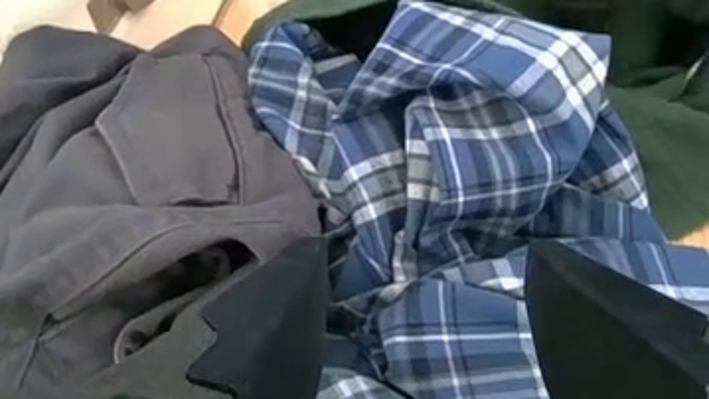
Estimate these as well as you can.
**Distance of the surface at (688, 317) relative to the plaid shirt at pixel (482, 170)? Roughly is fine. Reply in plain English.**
Roughly 17 cm in a straight line.

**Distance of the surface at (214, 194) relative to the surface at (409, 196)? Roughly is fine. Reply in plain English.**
Roughly 8 cm in a straight line.

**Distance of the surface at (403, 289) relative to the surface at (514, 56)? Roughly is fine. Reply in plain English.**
Roughly 10 cm in a straight line.

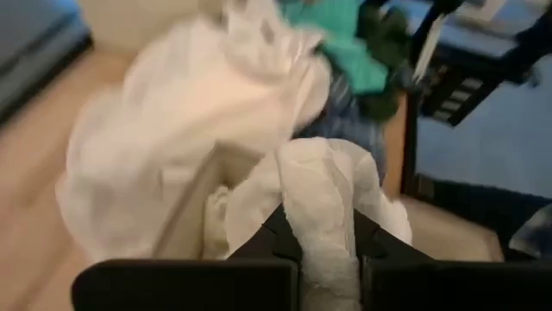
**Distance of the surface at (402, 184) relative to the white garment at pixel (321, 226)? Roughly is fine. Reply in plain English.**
Roughly 52 cm in a straight line.

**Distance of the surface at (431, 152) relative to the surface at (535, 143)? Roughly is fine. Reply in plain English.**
Roughly 78 cm in a straight line.

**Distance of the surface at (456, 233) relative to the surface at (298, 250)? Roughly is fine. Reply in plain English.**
Roughly 54 cm in a straight line.

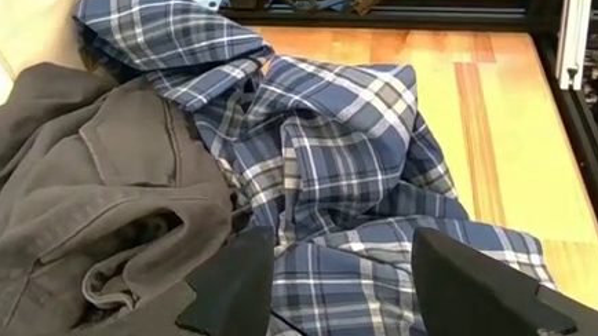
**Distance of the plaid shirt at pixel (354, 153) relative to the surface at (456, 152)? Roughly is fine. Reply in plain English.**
Roughly 21 cm in a straight line.

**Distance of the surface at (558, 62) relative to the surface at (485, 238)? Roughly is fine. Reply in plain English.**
Roughly 34 cm in a straight line.

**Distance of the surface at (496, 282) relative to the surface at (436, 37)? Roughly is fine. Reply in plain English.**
Roughly 54 cm in a straight line.

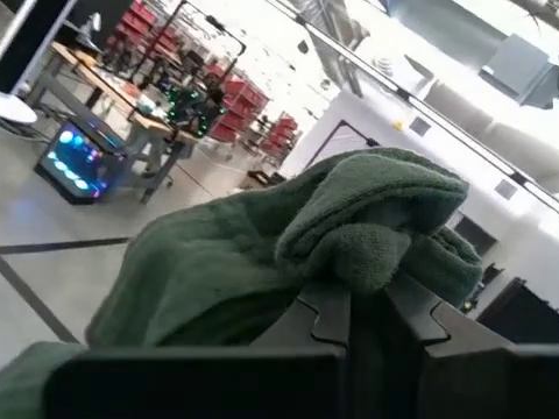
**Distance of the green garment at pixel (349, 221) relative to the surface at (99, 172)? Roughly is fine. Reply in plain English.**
Roughly 316 cm in a straight line.

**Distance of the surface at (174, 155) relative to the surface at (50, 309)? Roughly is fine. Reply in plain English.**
Roughly 188 cm in a straight line.

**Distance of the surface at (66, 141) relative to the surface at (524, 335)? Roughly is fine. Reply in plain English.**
Roughly 443 cm in a straight line.

